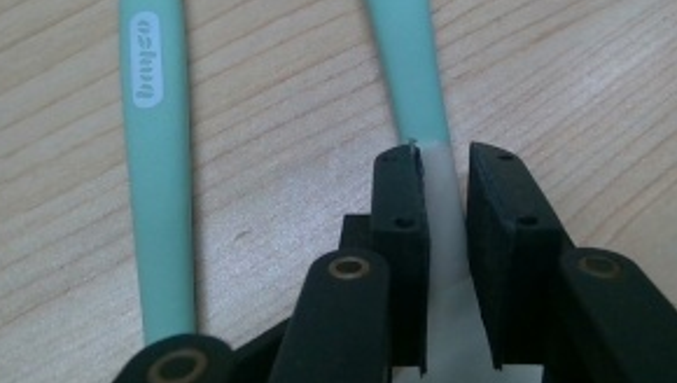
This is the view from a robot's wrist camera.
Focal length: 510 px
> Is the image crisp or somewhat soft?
The image is somewhat soft and a little grainy.
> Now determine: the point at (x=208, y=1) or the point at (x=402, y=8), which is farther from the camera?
The point at (x=208, y=1).
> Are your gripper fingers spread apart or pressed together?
My gripper fingers are spread apart.
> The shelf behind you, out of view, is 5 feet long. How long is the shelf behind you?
The shelf is 5 feet long.
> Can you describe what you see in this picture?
Two teal-handled objects lie on a light wood-grain surface, with black gripper fingers on either side of the pale section of the right one.
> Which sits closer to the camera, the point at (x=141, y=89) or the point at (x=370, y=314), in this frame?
The point at (x=370, y=314).
